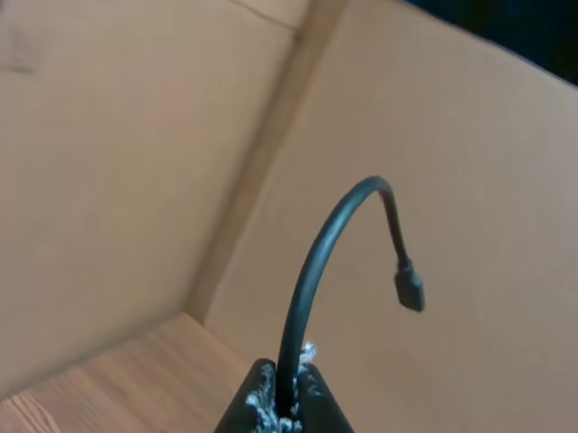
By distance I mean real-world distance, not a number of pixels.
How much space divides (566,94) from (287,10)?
45.8cm

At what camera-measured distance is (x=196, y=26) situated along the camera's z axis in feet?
2.082

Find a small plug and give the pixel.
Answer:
(409, 291)

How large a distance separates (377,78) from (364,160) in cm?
14.0

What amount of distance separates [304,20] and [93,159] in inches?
17.98

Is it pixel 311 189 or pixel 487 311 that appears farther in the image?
pixel 311 189

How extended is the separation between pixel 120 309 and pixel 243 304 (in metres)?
0.255

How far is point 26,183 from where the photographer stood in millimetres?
546

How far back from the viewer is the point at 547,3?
2.089m

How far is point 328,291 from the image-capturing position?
34.40 inches

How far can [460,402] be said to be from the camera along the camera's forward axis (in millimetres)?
772

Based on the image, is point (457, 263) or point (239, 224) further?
point (239, 224)

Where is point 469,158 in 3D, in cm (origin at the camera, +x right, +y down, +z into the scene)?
(28.1, -9.1, 71.0)

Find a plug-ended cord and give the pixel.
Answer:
(312, 263)

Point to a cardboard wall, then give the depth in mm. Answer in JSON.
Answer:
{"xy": [52, 180], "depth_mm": 574}

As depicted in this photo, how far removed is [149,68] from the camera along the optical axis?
60.6 centimetres

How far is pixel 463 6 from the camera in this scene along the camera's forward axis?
227.3 centimetres

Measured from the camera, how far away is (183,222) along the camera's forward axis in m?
0.876

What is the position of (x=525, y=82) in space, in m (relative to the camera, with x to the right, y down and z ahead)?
(0.341, -0.194, 0.655)

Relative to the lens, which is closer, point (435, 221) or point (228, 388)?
point (435, 221)
